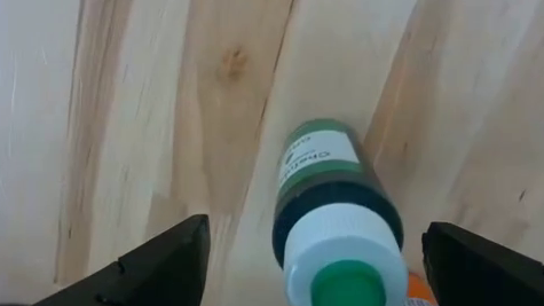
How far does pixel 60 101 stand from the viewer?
0.547 feet

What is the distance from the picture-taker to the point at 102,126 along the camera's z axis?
171 millimetres

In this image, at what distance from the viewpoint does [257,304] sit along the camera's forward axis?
0.639 ft

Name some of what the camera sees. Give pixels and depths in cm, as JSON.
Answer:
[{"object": "green food coloring bottle", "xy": [320, 194], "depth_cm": 9.2}]

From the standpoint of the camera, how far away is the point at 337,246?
0.075 meters

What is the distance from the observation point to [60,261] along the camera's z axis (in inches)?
7.70

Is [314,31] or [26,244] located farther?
[26,244]

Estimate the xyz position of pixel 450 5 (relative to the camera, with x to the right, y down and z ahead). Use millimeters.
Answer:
(71, -58, 146)

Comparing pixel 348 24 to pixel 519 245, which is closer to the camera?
pixel 348 24

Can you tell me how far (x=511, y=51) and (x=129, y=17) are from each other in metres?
0.156

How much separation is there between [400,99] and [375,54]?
0.072 feet

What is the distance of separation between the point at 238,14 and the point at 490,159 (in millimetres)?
127

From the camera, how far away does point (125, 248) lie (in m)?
0.190

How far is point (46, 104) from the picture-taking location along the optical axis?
0.550 ft

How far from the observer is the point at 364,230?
0.253 ft

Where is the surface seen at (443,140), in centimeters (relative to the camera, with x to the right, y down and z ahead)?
(7.6, -0.6, 16.2)

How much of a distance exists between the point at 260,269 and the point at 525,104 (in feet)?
0.472

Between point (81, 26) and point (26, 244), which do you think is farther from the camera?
point (26, 244)
